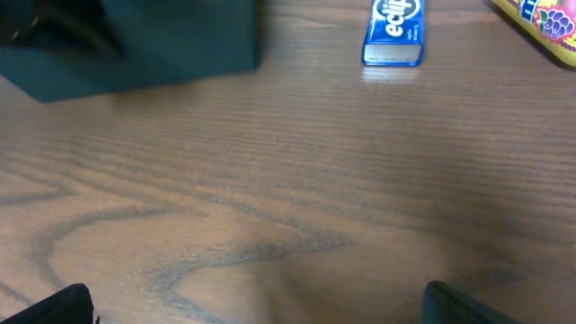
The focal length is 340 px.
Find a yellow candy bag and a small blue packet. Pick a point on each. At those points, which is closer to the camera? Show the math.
Yellow candy bag: pixel (552, 19), depth ≈ 20.1 cm
Small blue packet: pixel (394, 36), depth ≈ 22.4 cm
Depths: 20.1 < 22.4
Closer: yellow candy bag
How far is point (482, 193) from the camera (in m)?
0.18
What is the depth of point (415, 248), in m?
0.18
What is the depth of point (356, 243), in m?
0.18
